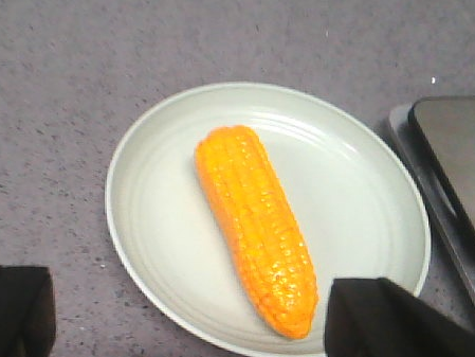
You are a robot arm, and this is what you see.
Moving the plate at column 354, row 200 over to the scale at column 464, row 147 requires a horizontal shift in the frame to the right.
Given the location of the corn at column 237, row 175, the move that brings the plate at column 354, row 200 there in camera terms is 8.1cm left, 1.6cm up and 3.7cm back.
